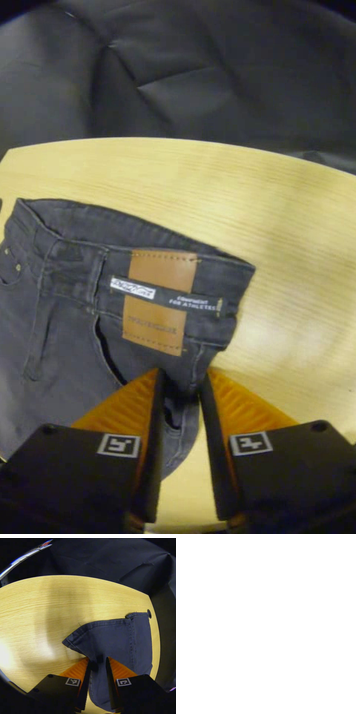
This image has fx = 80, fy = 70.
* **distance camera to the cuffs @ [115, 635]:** 16.0 cm
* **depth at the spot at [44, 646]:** 10.8 cm
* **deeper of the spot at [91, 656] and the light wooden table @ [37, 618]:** the spot at [91, 656]
